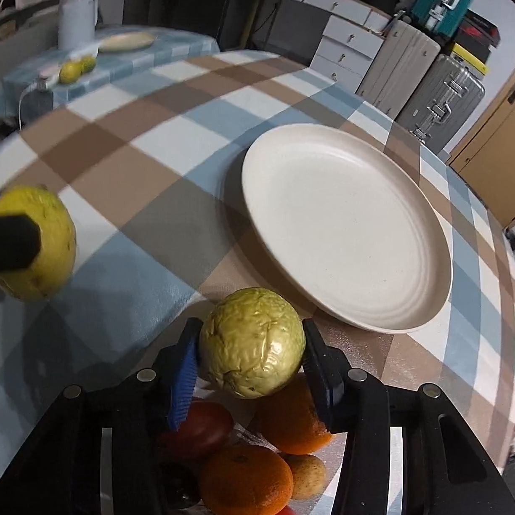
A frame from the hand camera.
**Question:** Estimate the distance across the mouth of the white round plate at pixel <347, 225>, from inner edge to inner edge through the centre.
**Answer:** 19.1 centimetres

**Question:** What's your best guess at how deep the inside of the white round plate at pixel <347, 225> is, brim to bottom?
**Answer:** 2.3 centimetres

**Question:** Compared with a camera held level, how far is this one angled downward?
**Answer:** 57 deg

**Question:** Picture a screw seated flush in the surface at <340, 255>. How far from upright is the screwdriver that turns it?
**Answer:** 0 deg

